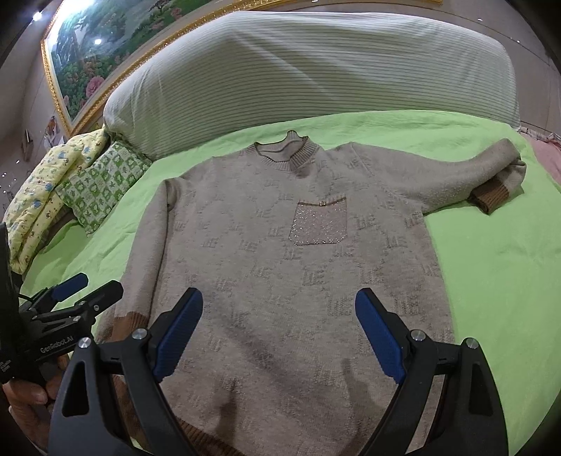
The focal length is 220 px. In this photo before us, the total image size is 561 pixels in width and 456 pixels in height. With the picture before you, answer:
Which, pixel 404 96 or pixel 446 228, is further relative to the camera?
pixel 404 96

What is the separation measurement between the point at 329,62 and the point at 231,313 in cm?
53.9

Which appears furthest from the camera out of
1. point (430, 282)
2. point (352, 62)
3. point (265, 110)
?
point (265, 110)

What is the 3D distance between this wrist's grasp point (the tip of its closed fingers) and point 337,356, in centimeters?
8.2

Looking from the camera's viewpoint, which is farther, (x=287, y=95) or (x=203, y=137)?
(x=203, y=137)

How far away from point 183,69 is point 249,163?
0.355 metres

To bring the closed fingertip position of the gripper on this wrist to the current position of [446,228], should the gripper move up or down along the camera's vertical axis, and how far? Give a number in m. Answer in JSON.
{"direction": "up", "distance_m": 0.037}

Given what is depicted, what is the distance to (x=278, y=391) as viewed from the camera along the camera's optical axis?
13.7 centimetres

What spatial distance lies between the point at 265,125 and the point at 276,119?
0.109 ft

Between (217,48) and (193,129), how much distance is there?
25.5 centimetres

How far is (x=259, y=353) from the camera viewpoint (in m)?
0.167

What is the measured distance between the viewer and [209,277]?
0.253 m

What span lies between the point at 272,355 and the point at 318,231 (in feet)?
0.494

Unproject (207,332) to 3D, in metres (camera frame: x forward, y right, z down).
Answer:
(0.197, -0.072, 0.106)

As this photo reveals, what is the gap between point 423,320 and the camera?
134mm

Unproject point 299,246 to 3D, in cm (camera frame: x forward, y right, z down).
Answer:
(25.1, 2.6, 2.0)

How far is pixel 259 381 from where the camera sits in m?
0.148

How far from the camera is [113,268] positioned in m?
0.347

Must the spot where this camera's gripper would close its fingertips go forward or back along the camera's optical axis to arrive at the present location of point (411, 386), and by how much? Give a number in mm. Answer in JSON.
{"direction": "back", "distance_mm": 85}

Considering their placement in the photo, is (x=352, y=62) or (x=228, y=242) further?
(x=352, y=62)

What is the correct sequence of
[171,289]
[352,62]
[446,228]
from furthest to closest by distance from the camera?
[352,62] → [171,289] → [446,228]

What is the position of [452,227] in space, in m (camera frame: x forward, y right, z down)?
(0.185, 0.200, -0.002)

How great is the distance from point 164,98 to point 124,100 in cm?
18.8

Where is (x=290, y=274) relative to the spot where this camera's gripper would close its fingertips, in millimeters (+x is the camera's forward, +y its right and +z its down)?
(99, 13, 12)

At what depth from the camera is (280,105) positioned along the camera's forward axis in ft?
1.574

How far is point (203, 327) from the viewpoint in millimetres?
201

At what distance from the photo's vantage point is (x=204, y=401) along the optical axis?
0.139 m
